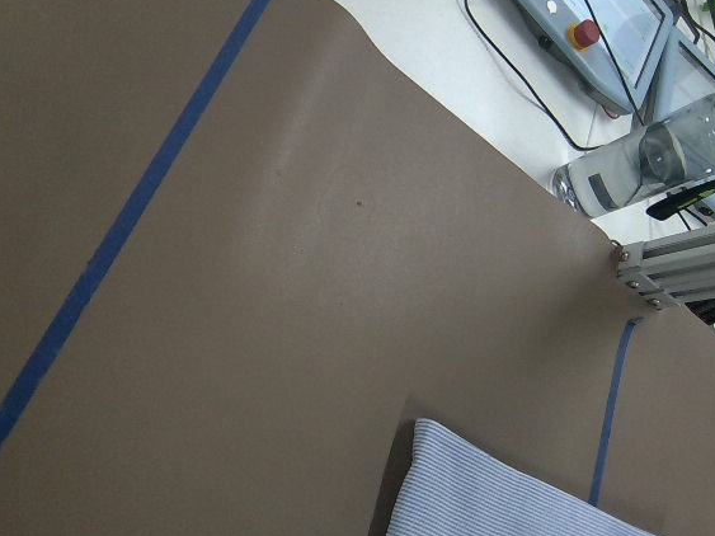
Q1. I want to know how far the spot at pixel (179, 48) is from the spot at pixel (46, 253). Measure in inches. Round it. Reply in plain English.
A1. The vector from the spot at pixel (179, 48) to the spot at pixel (46, 253) has a length of 6 in.

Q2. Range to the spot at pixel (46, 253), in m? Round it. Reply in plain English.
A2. From the viewpoint of this photo, the spot at pixel (46, 253) is 0.29 m away.

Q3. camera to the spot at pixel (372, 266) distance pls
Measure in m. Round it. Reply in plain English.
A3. The camera is separated from the spot at pixel (372, 266) by 0.39 m.

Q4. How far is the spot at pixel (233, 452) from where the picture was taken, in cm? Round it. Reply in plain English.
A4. From the lens, the spot at pixel (233, 452) is about 32 cm away.

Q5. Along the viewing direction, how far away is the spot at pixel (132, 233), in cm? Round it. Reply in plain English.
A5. Relative to the camera, the spot at pixel (132, 233) sits at a depth of 32 cm.

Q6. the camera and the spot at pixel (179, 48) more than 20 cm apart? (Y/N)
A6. Y

